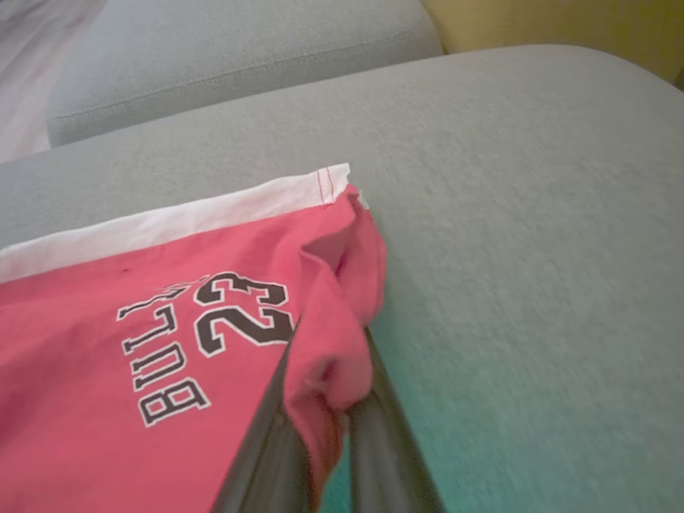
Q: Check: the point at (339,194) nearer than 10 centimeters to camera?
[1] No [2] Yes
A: [1]
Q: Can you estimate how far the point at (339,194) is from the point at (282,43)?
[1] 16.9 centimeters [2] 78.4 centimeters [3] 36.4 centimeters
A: [3]
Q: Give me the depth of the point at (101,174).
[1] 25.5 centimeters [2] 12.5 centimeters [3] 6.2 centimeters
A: [1]
